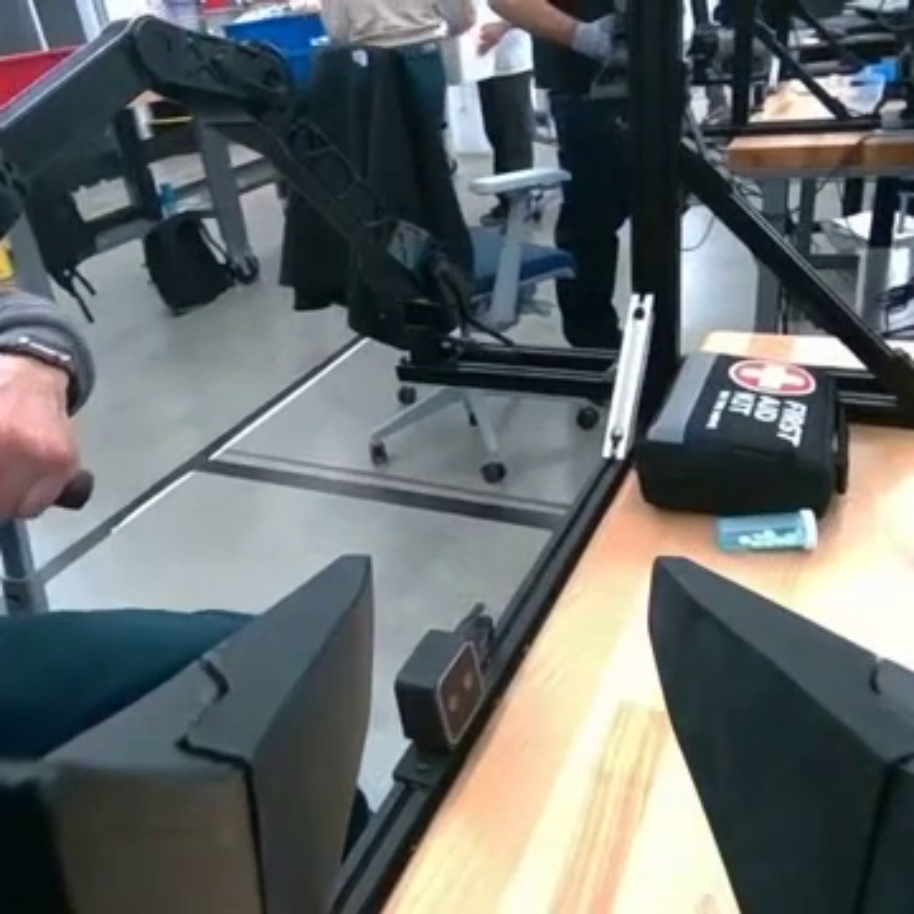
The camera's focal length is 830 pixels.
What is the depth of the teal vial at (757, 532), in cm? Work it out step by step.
Physical span ≈ 6.5 cm
Edge pixels: (716, 534), (815, 530)
Apparent span = √((815 − 716)² + (534 − 530)²) = 99 px
Distance = focal length × physical span ÷ apparent span = 830 × 6.5 ÷ 99 = 54.5 cm
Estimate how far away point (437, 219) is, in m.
1.977
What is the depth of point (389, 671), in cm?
169.5
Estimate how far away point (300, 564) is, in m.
2.070
